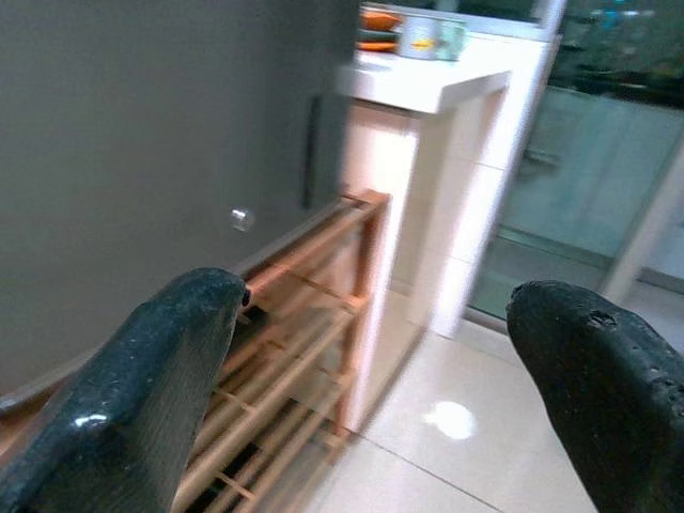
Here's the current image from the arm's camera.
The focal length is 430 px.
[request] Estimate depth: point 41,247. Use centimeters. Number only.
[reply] 22.5
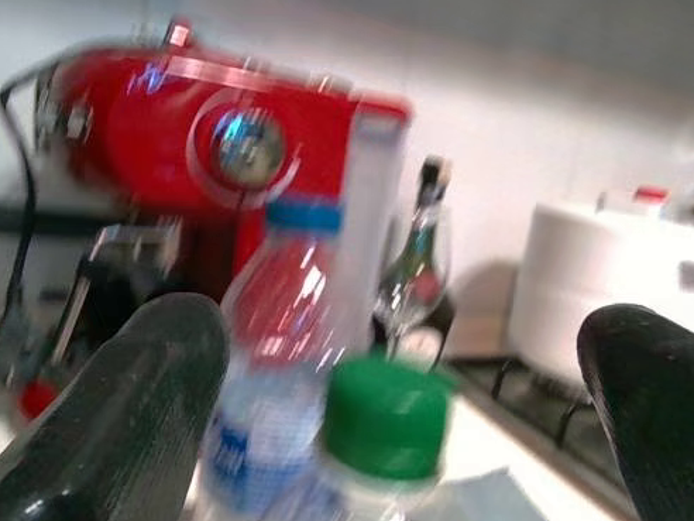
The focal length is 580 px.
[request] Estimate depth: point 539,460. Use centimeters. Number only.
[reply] 46.2
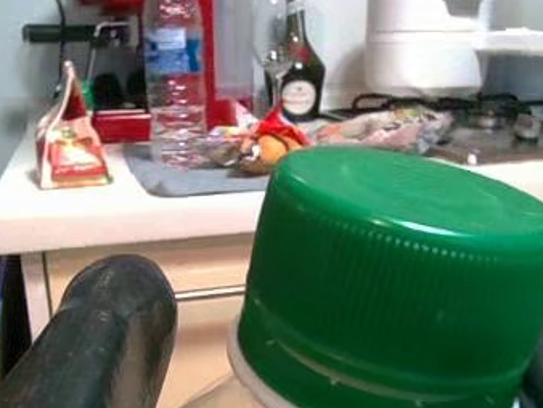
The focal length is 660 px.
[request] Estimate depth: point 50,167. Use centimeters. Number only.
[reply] 64.3
